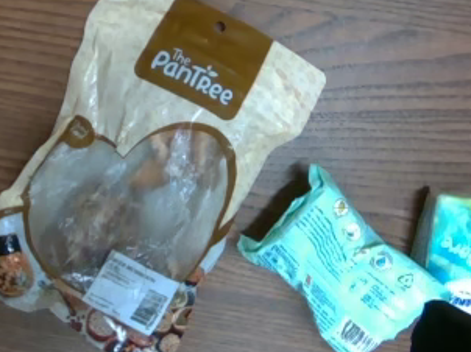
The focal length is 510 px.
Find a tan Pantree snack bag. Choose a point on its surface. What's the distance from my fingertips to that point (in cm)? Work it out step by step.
Where the fingertips would meet: pixel (166, 321), depth ≈ 9.5 cm
Tan Pantree snack bag: pixel (192, 94), depth ≈ 30.5 cm
Forward = object depth − fingertip depth = 30.5 − 9.5 = 21.0 cm
Right of the fingertips ≈ 1.3 cm
Down from the fingertips ≈ -6.3 cm
Straight-line distance = √(forward² + right² + down²) = √(21.0² + 1.3² + (-6.3)²) = 22.0 cm
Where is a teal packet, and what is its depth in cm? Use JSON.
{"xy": [365, 288], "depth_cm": 31.0}
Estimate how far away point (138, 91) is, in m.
0.309
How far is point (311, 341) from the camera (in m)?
0.339
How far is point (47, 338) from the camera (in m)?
0.346
